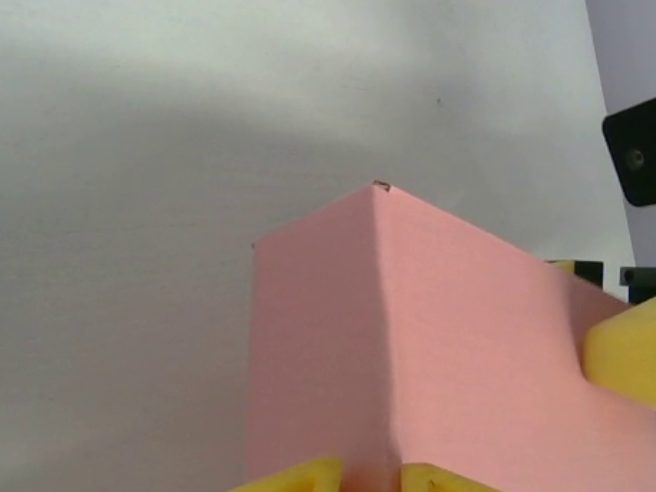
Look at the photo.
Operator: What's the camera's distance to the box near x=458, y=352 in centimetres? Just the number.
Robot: 11.0
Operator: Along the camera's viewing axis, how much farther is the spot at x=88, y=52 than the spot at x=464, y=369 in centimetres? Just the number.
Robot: 4.0
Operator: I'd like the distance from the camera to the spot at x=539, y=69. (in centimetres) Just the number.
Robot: 43.5
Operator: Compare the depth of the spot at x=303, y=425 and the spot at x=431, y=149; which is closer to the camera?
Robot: spot at x=303, y=425
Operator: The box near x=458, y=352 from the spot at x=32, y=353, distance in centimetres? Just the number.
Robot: 9.2
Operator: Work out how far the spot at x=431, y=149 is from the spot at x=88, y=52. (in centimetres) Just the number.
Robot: 17.1
